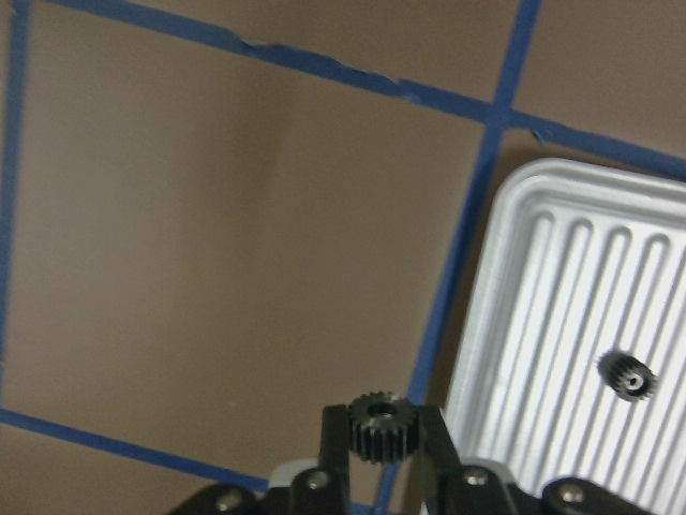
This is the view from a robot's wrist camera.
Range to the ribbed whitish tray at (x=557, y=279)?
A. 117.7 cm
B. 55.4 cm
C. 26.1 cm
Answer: C
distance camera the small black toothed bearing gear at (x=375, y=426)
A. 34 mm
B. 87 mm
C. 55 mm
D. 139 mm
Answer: D
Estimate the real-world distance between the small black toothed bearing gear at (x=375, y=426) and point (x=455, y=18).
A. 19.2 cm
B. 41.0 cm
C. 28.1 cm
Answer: A
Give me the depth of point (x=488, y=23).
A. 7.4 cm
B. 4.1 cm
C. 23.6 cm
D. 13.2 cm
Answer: C
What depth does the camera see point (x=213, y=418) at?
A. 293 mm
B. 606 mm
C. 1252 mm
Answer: A
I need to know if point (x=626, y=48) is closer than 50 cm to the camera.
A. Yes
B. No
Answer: A
